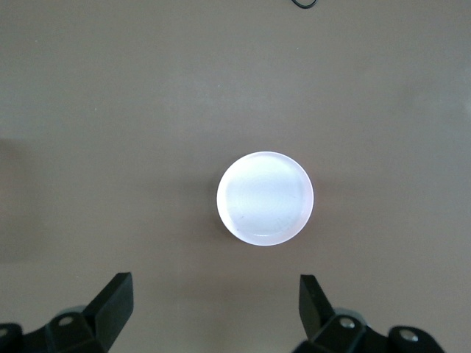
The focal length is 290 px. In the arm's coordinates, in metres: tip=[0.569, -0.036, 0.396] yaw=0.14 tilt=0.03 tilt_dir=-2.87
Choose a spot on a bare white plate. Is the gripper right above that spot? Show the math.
Bare white plate: at (266, 193)
Going straight down, the gripper lands at: (235, 184)
Error right in the image ≈ 0.059 m
Error up in the image ≈ -0.018 m
Image right, in the arm's axes = (cos(yaw), sin(yaw)) = (cos(0.14), sin(0.14)) = (0.990, 0.140)
Image up, in the arm's axes = (-sin(yaw), cos(yaw)) = (-0.140, 0.990)
Move = error right × image right + error up × image up = 0.059 × (0.990, 0.140) + (-0.018) × (-0.140, 0.990) = (0.061, -0.010) m
Goal = tip + move = (0.569, -0.036) + (0.061, -0.010) = (0.630, -0.046) m
Distance to move = √(0.061² + (-0.010)²) = 0.062 m
Lined up (within 0.02 m)? 0.062 ≥ 0.02, so no
